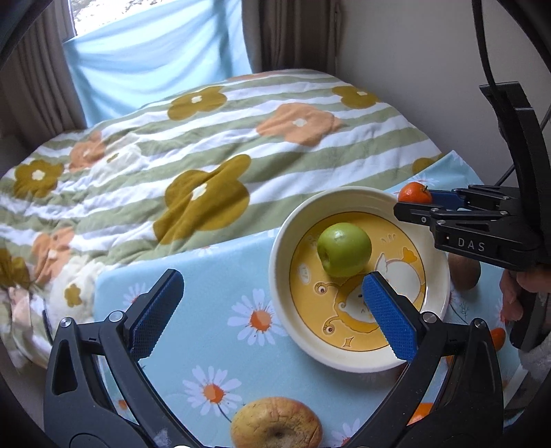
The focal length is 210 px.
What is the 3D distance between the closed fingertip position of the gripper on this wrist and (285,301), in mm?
68

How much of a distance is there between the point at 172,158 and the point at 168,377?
2.036 ft

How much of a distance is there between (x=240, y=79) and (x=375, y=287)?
42.99 inches

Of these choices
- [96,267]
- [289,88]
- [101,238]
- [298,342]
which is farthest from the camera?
[289,88]

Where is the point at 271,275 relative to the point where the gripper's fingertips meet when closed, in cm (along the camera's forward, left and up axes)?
(5.2, 0.2, -2.3)

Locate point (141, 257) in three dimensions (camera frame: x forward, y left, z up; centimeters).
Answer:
(42.4, 31.4, -11.1)

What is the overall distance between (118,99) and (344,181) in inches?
53.50

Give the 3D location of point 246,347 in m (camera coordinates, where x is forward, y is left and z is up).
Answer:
(0.175, 0.027, -0.133)

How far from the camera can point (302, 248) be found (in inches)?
8.90

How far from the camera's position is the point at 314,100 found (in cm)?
78.8

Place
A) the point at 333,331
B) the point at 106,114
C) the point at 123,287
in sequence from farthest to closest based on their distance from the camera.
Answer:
the point at 106,114
the point at 123,287
the point at 333,331

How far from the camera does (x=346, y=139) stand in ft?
2.06

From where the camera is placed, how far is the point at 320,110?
726 mm

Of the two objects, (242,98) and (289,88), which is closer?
(242,98)

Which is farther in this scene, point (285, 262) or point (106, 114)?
point (106, 114)

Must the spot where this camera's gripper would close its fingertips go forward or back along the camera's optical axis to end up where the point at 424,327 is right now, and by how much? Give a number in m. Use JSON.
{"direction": "back", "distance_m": 0.075}

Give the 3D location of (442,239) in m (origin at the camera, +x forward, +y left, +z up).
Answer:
(0.106, -0.111, -0.019)

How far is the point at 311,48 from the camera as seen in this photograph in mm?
1039

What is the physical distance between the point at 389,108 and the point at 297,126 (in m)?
0.42

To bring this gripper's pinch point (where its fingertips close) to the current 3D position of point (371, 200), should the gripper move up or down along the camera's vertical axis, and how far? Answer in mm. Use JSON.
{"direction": "up", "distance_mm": 47}

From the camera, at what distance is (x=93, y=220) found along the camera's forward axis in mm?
490

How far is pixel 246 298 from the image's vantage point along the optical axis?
205 millimetres

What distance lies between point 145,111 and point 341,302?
103.5 cm

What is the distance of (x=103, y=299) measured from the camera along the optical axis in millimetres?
188

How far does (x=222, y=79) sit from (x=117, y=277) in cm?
134.8

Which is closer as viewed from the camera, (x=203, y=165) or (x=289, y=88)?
(x=203, y=165)

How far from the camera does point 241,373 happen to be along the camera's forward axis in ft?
0.52
